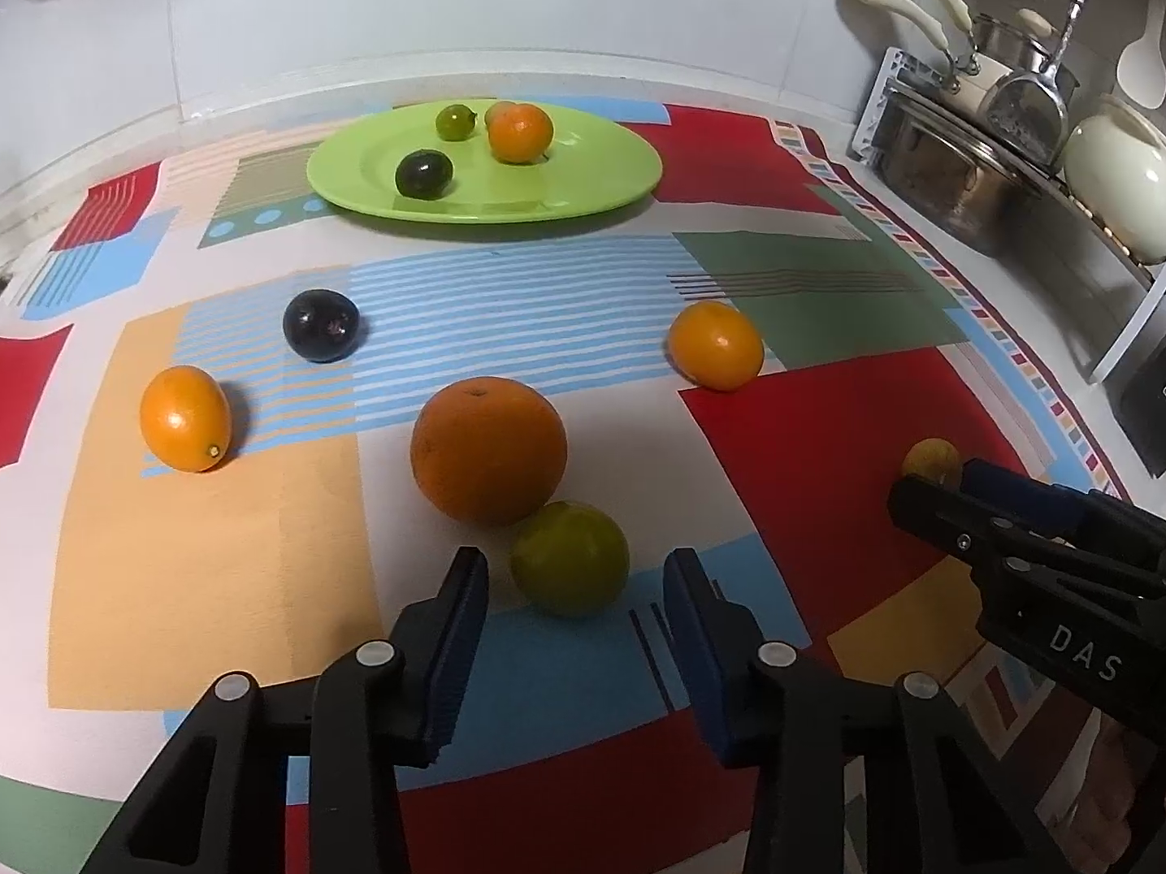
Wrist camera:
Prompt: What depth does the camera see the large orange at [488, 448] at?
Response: around 11.5 centimetres

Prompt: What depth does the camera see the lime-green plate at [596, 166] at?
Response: around 28.2 centimetres

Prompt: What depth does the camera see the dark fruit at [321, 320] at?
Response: around 15.2 centimetres

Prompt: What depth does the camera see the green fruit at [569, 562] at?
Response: around 11.0 centimetres

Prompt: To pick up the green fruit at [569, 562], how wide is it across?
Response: around 2.8 centimetres

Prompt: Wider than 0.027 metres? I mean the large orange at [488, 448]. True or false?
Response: true

